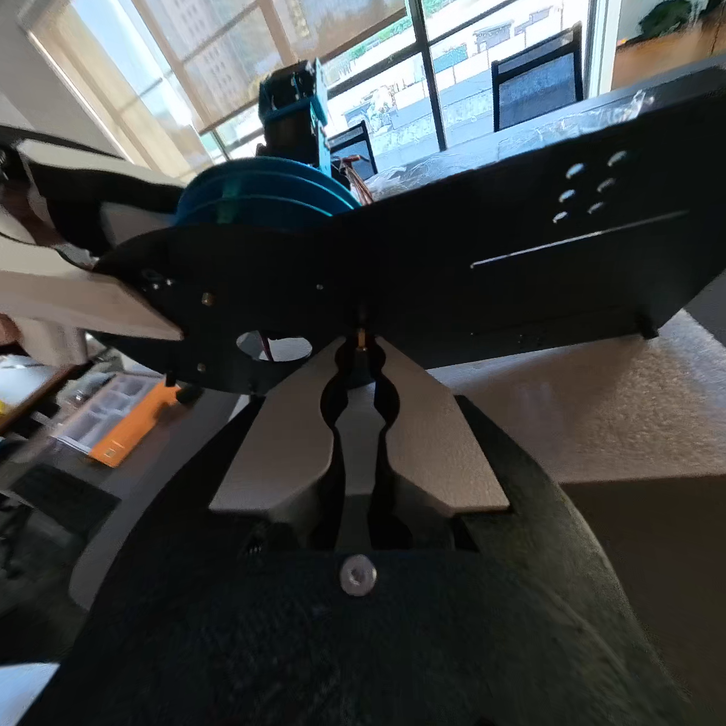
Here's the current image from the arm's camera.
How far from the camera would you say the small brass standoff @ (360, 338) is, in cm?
approx. 14.9 cm

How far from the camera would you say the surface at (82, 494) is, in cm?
approx. 82.6 cm

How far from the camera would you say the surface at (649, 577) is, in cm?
approx. 10.8 cm

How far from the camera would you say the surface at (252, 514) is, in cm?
approx. 6.4 cm

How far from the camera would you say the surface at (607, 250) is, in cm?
approx. 11.3 cm

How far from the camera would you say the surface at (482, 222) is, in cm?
approx. 9.9 cm

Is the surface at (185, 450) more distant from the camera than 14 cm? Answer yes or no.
yes

